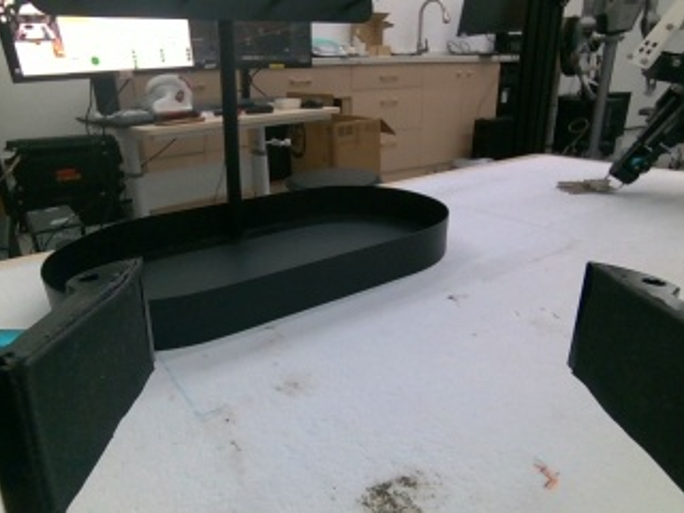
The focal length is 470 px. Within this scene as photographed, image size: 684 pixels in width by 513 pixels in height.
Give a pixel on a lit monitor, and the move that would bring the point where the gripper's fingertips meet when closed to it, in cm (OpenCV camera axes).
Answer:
[101, 43], offset (-78.1, -69.6, 133.4)

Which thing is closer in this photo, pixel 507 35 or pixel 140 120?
pixel 140 120

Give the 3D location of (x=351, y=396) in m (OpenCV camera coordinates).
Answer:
(0.004, 0.062, 0.206)

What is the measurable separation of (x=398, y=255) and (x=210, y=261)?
14.4 centimetres

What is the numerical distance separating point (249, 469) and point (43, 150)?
2637mm

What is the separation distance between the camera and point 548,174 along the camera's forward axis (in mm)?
611

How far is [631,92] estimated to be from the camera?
391.3 centimetres

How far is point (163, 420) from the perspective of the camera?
0.630ft

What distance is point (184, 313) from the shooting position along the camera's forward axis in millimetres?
237

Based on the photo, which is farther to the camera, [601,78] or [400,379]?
[601,78]

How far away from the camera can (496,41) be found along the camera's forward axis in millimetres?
3422

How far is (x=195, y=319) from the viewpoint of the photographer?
241mm

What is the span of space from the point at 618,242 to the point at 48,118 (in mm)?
2854

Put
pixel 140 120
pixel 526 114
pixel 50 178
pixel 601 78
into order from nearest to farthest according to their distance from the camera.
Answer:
pixel 140 120 < pixel 526 114 < pixel 50 178 < pixel 601 78

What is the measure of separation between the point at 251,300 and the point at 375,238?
0.167 m

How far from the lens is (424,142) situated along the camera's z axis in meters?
3.203

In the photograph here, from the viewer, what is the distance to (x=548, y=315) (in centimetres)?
27.4

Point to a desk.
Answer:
(214, 122)

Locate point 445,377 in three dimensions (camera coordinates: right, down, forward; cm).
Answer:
(4.8, 5.7, 22.0)
